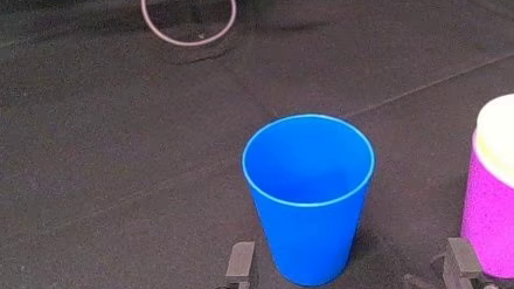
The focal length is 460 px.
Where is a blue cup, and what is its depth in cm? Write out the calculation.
Position in the image: (308, 164)
Edge pixels: (293, 116), (344, 268)
Size in pixels = √((344 − 293)² + (268 − 116)²) = 160 px
Actual size ≈ 8.9 cm
Distance = focal length × actual size / size in pixels = 460 × 8.9 / 160 = 25.6 cm
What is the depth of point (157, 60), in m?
0.438
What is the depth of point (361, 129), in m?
0.364
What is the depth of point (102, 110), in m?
0.380
